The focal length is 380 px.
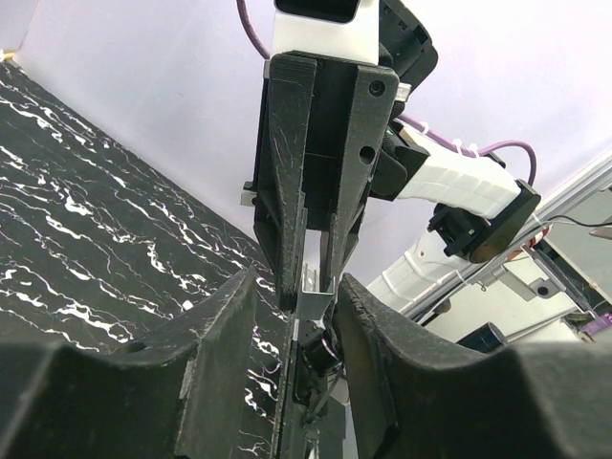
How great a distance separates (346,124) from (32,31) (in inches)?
33.24

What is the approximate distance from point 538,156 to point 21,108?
3.228 ft

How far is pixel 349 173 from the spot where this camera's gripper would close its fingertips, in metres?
0.066

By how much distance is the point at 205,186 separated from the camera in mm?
851

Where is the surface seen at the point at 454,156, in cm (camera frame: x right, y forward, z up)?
(16.3, 39.2, 7.9)

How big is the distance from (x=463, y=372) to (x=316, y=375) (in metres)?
0.671

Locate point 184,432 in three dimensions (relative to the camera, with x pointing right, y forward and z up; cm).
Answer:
(-2.0, 6.5, -3.5)

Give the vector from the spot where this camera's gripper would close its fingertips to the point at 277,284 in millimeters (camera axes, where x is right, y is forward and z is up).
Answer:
(-8, 28, -6)

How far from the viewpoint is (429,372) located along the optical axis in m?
0.043

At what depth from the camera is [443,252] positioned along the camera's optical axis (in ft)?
1.731

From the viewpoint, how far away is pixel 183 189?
807mm

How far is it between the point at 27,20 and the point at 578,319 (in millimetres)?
3143

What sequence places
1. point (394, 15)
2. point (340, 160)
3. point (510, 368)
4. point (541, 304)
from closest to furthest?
point (510, 368) < point (340, 160) < point (394, 15) < point (541, 304)

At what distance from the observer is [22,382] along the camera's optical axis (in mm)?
31

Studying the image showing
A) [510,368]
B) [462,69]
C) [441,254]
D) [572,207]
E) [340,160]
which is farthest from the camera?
[572,207]

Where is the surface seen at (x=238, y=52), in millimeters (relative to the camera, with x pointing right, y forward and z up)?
(-116, 714, 344)

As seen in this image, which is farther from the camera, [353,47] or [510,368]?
[353,47]

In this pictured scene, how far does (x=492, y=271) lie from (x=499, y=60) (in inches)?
18.07

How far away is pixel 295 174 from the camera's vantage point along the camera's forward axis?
0.185m

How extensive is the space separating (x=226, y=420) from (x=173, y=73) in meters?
0.780

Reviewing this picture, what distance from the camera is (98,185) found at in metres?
0.636

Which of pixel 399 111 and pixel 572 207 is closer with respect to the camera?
pixel 399 111

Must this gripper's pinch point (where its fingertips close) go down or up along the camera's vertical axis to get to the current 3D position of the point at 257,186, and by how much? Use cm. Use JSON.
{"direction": "up", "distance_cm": 4.4}

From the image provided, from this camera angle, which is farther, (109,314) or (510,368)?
(109,314)

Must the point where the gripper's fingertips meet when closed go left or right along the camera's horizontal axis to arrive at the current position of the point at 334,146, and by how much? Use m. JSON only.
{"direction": "right", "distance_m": 0.021}

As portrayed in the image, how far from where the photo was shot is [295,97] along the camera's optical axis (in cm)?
18.4

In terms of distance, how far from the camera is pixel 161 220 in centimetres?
68.7
